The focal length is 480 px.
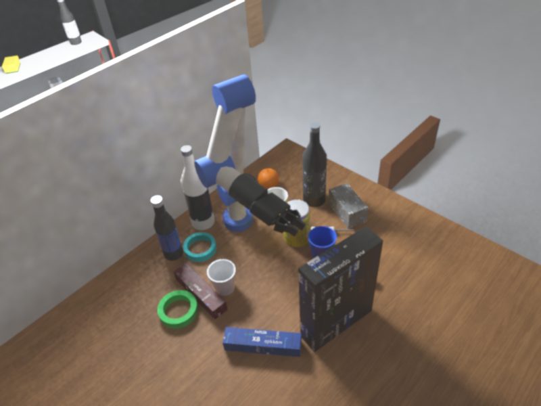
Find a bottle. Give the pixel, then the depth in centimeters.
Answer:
(314, 169), 145.2 centimeters

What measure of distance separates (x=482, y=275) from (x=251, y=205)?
709mm

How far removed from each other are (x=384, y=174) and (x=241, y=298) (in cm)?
163.5

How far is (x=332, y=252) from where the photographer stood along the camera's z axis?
105.6cm

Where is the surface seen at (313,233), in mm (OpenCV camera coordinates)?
(126, 91, 1399)

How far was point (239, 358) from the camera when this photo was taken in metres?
1.204

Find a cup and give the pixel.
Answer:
(321,239)

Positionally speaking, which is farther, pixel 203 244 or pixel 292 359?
pixel 203 244

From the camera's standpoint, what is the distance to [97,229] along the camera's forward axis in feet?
5.151

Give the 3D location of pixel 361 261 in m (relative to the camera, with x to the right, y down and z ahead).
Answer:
(0.204, 0.131, 1.067)

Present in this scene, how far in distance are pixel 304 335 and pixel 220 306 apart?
0.238m

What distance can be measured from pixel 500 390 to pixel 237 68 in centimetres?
128.6

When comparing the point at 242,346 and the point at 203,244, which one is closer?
the point at 242,346

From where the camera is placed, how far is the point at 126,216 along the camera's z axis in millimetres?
1642

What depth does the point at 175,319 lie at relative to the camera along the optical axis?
126.8cm

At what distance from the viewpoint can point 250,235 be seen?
4.907 ft

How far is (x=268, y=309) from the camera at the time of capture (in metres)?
1.301

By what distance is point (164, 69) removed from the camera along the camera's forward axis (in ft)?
4.853

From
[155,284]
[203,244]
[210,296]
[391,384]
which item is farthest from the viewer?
[203,244]

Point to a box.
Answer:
(262,342)
